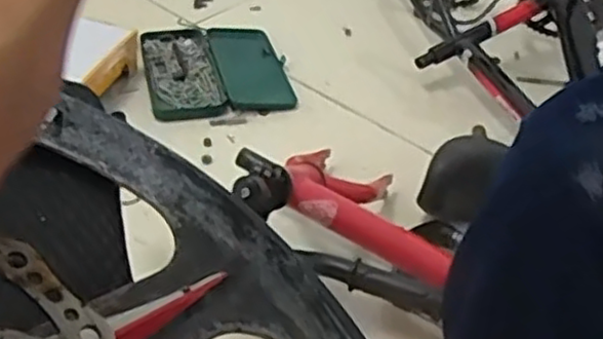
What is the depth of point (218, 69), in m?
1.269
